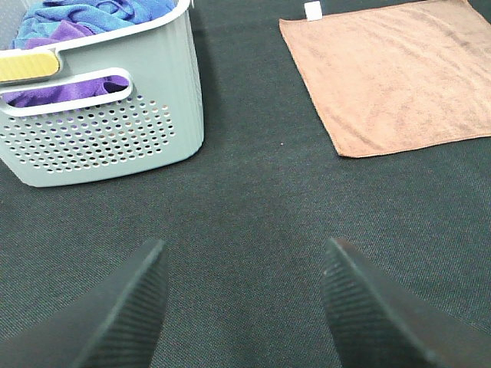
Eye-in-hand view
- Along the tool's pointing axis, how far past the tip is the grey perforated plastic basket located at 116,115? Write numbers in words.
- Twenty-eight centimetres
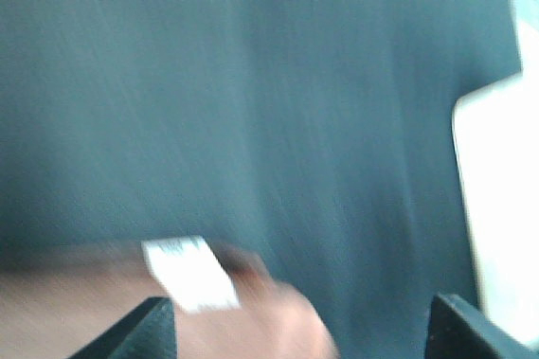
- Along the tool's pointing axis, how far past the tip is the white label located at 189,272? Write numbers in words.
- Twelve centimetres
